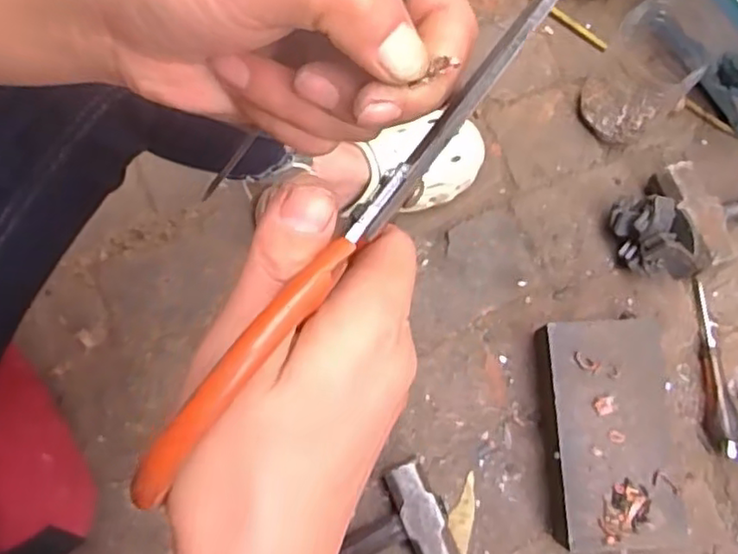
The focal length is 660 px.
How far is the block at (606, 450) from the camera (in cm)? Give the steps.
Opposite edges: (596, 320), (625, 553)
Physical size: about 23.6 cm
Size in the image = sqrt((625 - 596)^2 + (553 - 320)^2) = 235 px
Distance = focal length * physical size / size in the image = 660 * 23.6 / 235 = 66.3 cm
